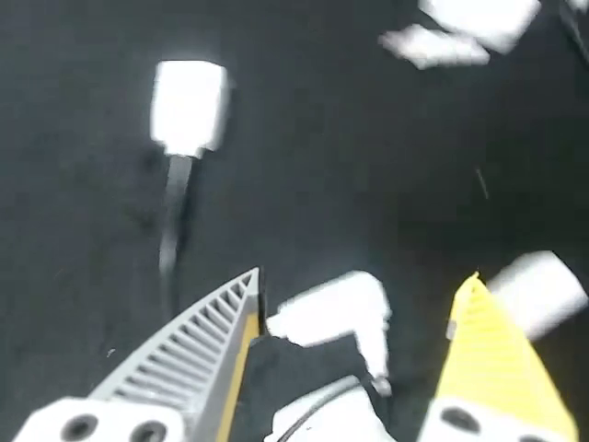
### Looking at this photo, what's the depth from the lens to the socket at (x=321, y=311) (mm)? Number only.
232

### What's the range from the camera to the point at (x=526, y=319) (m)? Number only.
0.220

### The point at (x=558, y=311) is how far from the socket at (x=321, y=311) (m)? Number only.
0.123

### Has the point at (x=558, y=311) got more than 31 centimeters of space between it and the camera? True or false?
False.

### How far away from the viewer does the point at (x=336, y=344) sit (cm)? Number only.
22.8

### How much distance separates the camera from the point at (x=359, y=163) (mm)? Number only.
248

